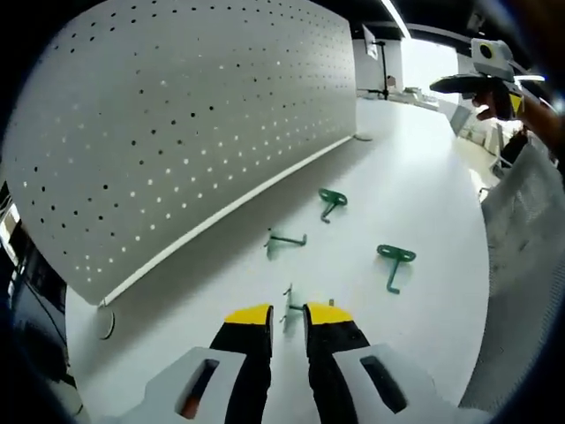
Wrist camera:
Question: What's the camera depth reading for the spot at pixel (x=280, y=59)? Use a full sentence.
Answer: The z-distance from the camera to the spot at pixel (x=280, y=59) is 22 centimetres.

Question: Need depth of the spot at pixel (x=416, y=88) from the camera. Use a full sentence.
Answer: The spot at pixel (x=416, y=88) appears at a camera distance of 233 centimetres.

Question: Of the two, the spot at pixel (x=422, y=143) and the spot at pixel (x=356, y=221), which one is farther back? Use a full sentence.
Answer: Of the pair the spot at pixel (x=422, y=143) and the spot at pixel (x=356, y=221), the one farther out is the spot at pixel (x=422, y=143).

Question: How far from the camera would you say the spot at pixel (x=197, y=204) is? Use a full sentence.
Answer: The spot at pixel (x=197, y=204) has a depth from the camera of 23 centimetres.

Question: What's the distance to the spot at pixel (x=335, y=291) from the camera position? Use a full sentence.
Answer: From the viewpoint of this photo, the spot at pixel (x=335, y=291) is 16 centimetres away.

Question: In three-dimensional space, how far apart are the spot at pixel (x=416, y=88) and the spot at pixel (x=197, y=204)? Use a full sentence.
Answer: As the crow flies, the spot at pixel (x=416, y=88) to the spot at pixel (x=197, y=204) is 419 centimetres.

